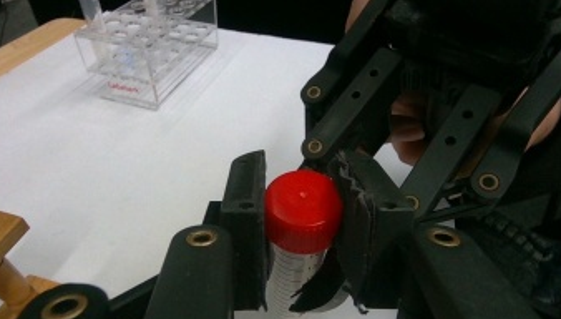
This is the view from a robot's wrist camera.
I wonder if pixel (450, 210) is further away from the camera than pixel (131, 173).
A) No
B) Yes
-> A
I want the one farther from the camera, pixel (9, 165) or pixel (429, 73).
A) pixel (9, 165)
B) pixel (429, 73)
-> A
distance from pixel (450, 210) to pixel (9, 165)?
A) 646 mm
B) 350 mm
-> B
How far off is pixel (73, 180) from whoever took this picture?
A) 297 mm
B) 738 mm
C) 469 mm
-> A
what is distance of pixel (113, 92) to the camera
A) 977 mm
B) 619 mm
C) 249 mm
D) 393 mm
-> D
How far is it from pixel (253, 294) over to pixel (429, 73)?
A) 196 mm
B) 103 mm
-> B
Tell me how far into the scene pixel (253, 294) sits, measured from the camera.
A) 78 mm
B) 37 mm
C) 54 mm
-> A
